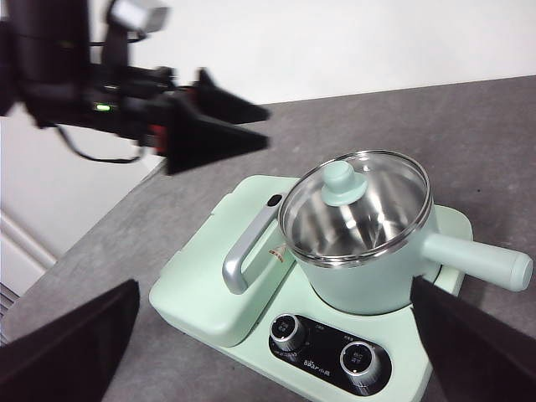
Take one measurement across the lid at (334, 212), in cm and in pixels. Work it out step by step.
True size ≈ 15.4 cm
Opposite edges: (281, 228), (428, 185)
Size in pixels = √((428 - 281)² + (228 - 185)²) = 153 px
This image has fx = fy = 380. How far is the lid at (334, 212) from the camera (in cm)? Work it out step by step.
Depth = focal length × true size / size in pixels = 380 × 15.4 / 153 = 38.2 cm
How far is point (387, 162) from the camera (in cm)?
40.5
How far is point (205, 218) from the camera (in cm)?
74.2
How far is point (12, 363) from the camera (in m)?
0.075
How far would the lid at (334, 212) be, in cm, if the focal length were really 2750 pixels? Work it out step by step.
Depth = focal length × true size / size in pixels = 2750 × 15.4 / 153 = 276.8 cm
